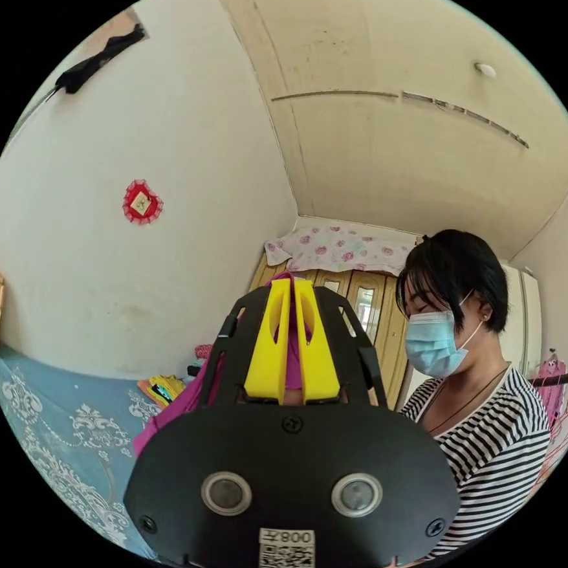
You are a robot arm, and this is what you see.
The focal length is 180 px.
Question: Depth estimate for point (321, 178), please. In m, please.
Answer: 2.49

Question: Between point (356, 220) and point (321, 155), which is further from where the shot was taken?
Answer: point (356, 220)

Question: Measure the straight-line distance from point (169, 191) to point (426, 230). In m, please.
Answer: 3.58

